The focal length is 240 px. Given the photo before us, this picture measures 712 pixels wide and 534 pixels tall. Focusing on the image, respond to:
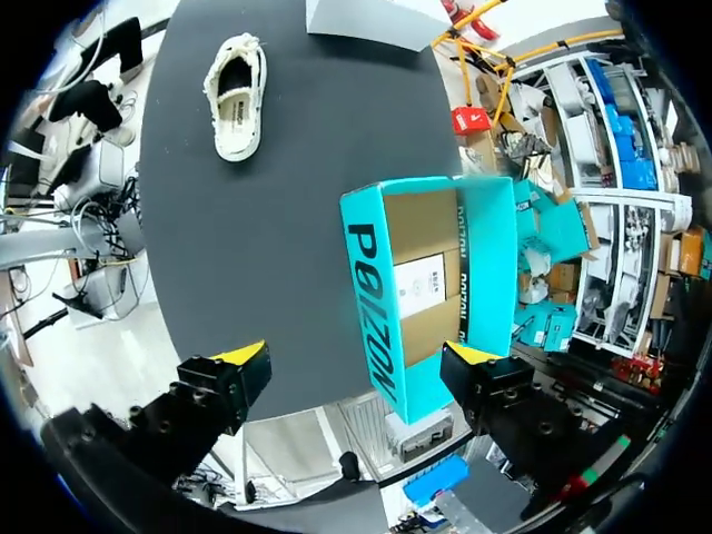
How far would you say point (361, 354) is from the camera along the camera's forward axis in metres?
0.460

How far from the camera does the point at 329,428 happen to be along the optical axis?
38.96 inches

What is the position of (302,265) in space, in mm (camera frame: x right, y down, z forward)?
(-97, 0, 395)

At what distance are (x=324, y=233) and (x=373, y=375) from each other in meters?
0.303

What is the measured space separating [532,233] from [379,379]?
1178 millimetres

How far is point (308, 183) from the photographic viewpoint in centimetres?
37.7

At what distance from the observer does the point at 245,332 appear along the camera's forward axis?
0.373 m

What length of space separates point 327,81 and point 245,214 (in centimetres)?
30.0

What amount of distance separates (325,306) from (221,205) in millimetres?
256

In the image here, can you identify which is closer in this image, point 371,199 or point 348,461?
point 371,199

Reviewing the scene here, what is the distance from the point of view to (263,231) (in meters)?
0.363

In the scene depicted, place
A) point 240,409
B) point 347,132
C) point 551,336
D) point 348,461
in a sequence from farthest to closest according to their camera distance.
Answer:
point 551,336, point 348,461, point 347,132, point 240,409

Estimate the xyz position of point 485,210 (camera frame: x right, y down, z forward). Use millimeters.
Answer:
(260, -111, 420)

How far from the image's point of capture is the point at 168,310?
1.029 ft

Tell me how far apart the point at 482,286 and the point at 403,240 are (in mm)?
210

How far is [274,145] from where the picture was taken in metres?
0.343

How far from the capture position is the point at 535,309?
4.797 ft

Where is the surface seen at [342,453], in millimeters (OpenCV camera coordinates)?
(-78, 909, 858)

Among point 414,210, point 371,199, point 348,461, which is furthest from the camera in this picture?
point 348,461

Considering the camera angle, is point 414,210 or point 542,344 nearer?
point 414,210

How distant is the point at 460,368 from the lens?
8.2cm

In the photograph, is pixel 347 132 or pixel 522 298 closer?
pixel 347 132

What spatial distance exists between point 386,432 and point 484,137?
227.6 centimetres
